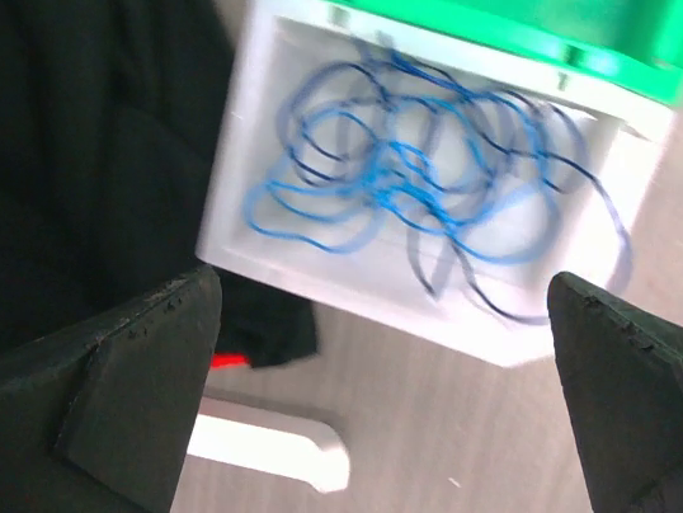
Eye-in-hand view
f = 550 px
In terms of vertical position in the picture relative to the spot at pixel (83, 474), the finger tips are further up.
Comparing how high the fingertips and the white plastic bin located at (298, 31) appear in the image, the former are lower.
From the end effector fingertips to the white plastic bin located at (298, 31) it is 0.126 m.
